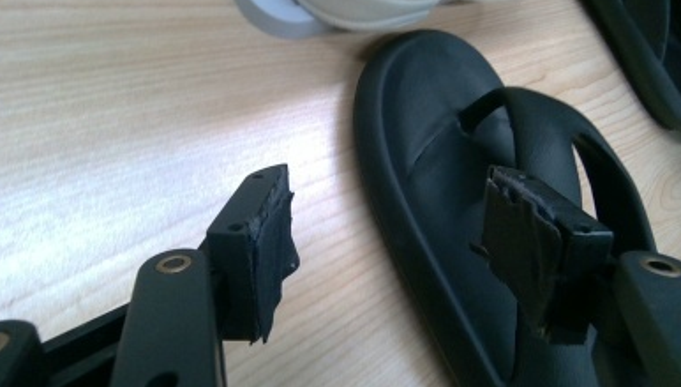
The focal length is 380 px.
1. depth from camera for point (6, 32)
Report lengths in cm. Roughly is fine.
14 cm
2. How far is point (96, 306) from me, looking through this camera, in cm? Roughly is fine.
13 cm
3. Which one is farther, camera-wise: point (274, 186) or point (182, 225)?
Point (182, 225)
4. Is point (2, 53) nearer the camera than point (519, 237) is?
No
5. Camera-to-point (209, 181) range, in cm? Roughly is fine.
15 cm
